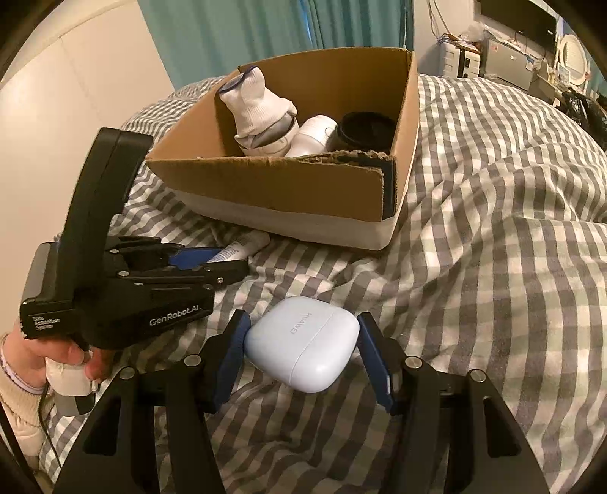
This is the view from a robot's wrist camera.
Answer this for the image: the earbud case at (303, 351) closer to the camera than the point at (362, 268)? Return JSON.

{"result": true}

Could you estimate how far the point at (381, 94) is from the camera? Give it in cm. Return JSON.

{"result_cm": 21.3}

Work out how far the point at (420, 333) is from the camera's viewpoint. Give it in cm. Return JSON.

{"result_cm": 11.3}

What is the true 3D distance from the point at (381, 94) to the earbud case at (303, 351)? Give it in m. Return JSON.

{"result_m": 0.275}

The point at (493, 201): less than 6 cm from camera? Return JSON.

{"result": false}

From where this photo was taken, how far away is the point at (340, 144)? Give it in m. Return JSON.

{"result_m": 0.231}

